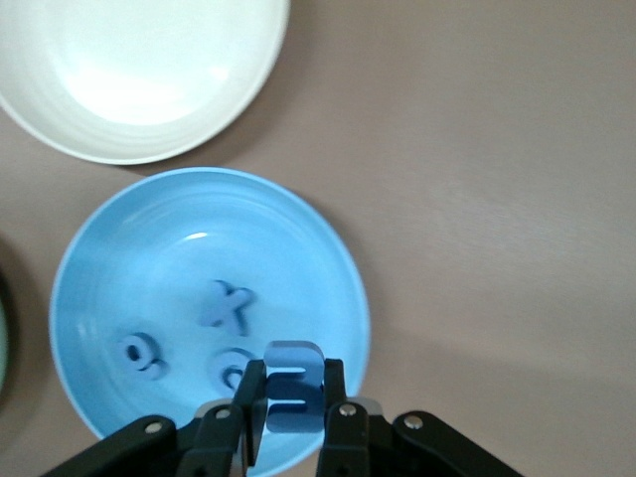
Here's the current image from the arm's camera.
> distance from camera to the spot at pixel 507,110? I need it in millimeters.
240 mm.
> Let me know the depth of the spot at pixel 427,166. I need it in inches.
10 in.
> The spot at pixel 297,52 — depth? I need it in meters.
0.25 m.
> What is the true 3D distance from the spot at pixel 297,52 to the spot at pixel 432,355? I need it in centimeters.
21 cm.
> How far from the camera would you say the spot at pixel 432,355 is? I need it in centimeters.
25 cm.
